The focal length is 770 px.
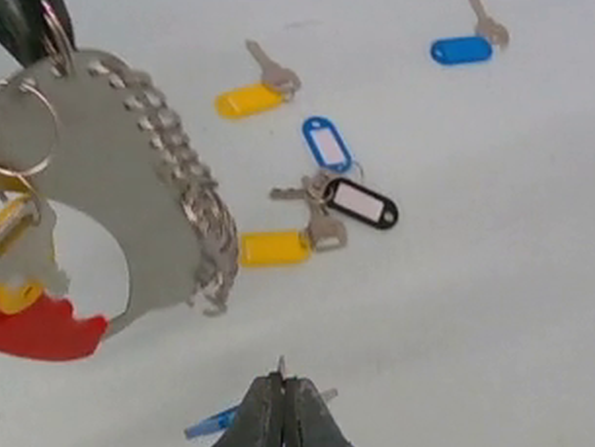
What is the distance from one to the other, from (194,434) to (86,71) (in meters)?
0.24

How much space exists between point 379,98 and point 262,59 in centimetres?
8.4

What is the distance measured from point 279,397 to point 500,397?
316 millimetres

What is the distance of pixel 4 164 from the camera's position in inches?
7.62

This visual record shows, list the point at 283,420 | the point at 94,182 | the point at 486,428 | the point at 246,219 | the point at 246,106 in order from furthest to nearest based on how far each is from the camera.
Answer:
the point at 246,106 → the point at 246,219 → the point at 486,428 → the point at 94,182 → the point at 283,420

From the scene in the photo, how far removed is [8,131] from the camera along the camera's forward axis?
0.627ft

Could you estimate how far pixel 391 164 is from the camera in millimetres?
500

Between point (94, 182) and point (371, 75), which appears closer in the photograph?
point (94, 182)

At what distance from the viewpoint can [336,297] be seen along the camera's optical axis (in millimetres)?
438

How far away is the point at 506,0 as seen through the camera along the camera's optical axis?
607mm

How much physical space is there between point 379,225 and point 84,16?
0.25m

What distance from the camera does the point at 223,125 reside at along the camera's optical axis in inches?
19.60

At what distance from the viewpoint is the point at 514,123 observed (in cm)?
53.6

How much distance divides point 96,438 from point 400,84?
315 mm

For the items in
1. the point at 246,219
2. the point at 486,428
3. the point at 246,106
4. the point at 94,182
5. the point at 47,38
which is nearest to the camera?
the point at 47,38

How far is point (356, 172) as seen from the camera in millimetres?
490

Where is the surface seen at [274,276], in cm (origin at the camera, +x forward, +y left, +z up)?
(44.0, 1.4, -3.1)

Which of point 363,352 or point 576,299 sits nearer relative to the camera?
point 363,352

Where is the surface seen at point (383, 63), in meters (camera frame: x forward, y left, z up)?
(0.550, -0.060, 0.111)

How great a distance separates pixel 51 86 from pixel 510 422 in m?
0.31

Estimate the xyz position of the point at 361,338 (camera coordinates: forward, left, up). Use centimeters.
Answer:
(42.5, -3.6, -6.5)

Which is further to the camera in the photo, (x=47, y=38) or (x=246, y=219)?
(x=246, y=219)

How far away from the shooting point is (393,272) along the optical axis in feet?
1.49
